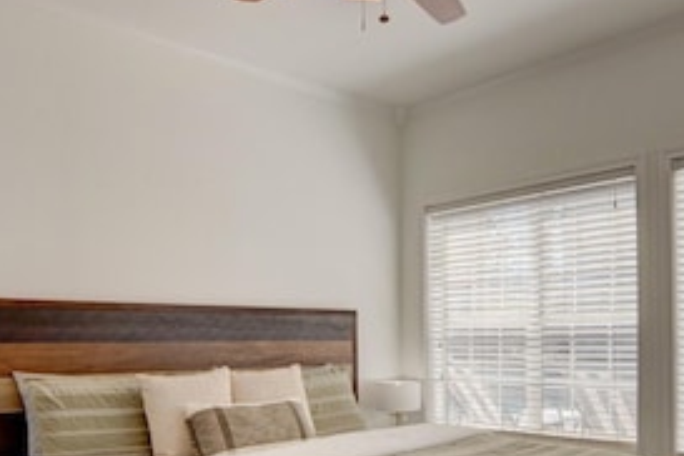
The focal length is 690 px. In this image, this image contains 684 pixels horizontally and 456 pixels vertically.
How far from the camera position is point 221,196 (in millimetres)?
4134

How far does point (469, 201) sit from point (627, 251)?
117cm

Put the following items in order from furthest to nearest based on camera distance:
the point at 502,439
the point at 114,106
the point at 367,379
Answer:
the point at 367,379 → the point at 114,106 → the point at 502,439

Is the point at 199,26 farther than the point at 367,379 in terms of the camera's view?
No

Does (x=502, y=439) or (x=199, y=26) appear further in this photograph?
(x=199, y=26)

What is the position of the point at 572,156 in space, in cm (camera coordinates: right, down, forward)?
(131, -39, 386)

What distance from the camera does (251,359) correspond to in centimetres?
400

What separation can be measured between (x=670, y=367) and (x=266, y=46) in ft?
8.95

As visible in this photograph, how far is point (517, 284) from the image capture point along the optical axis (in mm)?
4183

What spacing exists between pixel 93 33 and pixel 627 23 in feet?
8.62

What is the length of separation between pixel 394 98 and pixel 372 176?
532 millimetres

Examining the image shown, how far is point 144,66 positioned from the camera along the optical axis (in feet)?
12.9

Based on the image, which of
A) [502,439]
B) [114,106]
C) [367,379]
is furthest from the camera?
[367,379]

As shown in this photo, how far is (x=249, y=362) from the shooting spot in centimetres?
398

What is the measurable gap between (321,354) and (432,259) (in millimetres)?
1035

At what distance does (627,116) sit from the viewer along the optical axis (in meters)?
3.62

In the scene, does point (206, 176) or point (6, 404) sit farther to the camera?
point (206, 176)

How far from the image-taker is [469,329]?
14.6ft

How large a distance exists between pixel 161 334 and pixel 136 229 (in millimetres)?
551

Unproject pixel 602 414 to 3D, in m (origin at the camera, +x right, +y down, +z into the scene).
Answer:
(1.45, 1.04, 3.57)

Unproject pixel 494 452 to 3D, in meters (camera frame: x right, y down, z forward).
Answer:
(0.69, 1.01, 2.93)

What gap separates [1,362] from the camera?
3.28 metres

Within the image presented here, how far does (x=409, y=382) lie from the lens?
4.27 m
